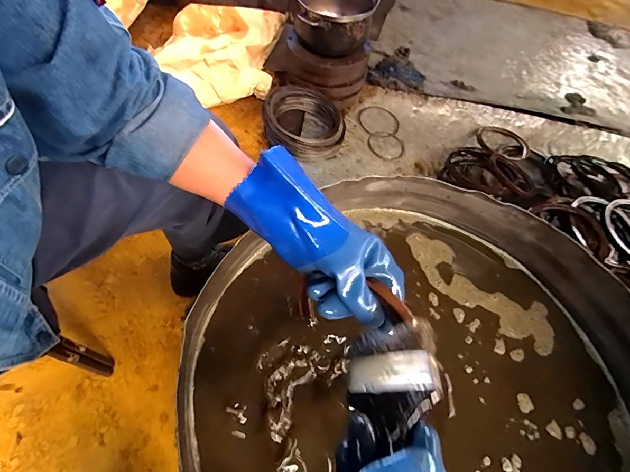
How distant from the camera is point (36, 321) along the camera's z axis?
0.383 m

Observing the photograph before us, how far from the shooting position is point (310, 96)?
3.147 ft

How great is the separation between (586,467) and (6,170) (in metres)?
0.656

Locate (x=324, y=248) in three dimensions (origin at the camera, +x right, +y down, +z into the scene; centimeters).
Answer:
(0.7, 1.2, 33.8)

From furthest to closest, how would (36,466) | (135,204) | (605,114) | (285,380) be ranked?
(605,114) > (36,466) > (285,380) > (135,204)

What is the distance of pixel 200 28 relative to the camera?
2.899 feet

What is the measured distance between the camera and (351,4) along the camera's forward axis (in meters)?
0.935

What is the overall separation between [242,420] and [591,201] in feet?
2.981

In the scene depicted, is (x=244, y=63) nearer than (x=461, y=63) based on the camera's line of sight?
Yes

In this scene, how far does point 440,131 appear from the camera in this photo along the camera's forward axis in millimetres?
1064

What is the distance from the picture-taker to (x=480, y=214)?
0.537 m

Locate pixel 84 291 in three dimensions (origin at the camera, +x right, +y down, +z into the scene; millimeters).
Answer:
(-495, 120, 707)

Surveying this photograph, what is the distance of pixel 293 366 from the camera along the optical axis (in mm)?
443

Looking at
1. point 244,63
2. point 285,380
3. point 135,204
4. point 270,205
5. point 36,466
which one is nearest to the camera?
point 270,205

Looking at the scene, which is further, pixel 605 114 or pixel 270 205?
pixel 605 114

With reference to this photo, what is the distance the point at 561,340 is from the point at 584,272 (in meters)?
0.099

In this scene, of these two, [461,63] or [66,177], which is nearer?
[66,177]

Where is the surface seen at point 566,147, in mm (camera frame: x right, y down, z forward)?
(691, -248, 1073)

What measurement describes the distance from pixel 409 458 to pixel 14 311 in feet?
0.962

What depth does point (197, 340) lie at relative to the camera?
423 millimetres

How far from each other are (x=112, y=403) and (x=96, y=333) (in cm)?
14.0

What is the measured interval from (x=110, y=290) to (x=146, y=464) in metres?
0.345

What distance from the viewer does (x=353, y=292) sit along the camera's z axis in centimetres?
33.8
